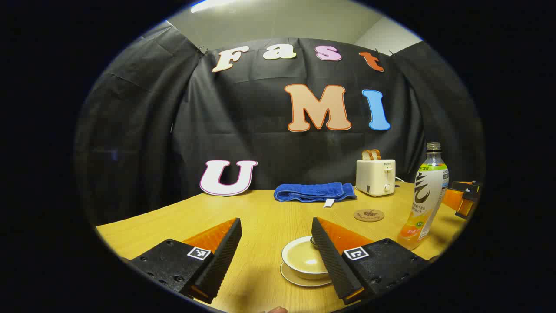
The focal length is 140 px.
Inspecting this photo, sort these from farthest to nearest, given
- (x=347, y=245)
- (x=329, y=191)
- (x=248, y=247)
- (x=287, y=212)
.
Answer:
1. (x=329, y=191)
2. (x=287, y=212)
3. (x=248, y=247)
4. (x=347, y=245)

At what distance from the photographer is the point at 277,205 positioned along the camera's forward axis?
17.73 inches

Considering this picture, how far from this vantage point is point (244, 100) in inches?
29.09

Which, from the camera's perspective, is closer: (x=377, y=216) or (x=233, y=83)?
(x=377, y=216)

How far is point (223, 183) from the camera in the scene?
752 millimetres

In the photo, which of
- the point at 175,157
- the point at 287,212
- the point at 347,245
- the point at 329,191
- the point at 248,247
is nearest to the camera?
the point at 347,245

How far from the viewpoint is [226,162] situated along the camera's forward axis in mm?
752

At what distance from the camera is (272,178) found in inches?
29.37

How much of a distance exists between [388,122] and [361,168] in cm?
39.1

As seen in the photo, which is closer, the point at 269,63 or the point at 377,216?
the point at 377,216

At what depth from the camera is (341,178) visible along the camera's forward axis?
0.681m

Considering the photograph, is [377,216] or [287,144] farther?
[287,144]

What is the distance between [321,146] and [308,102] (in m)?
0.279

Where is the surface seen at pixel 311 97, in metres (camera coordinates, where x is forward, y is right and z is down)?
(0.674, 0.187, -0.385)

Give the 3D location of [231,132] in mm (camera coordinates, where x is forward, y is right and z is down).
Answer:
(762, -265, -174)

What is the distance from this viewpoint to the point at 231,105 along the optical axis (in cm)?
76.0

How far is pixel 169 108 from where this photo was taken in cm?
58.0

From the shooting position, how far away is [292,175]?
2.391 ft

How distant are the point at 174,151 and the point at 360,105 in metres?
1.117

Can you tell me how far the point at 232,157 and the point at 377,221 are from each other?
0.748m

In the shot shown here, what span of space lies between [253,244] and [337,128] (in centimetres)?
68.7

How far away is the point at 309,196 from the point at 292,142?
349 mm

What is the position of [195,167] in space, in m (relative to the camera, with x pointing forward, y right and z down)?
(0.698, -0.468, 0.054)
